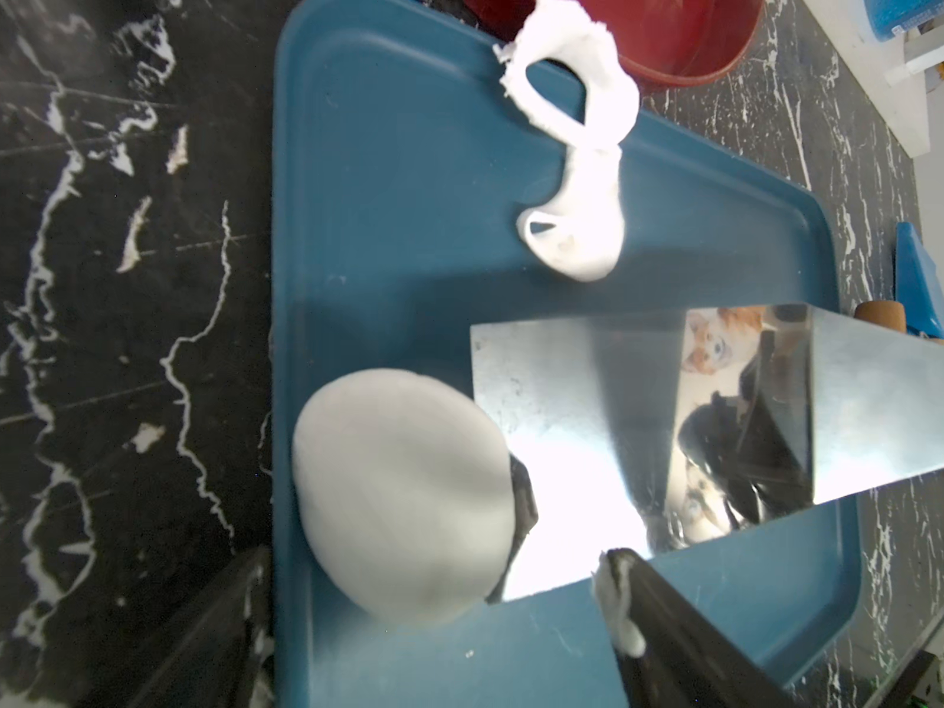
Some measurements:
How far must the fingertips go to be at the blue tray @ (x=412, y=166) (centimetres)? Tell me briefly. That's about 11.3 centimeters.
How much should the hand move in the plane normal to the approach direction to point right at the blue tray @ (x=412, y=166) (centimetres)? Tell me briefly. Shift 1.0 centimeters left and 7.8 centimeters up.
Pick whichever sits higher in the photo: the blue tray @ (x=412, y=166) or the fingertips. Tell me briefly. In the photo, the blue tray @ (x=412, y=166) appears higher than the fingertips.
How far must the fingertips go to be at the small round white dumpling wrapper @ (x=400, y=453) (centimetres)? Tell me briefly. That's about 2.8 centimeters.
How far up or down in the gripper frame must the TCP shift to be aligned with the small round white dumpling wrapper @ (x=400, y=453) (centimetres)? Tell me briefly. Move 2.3 centimeters up.
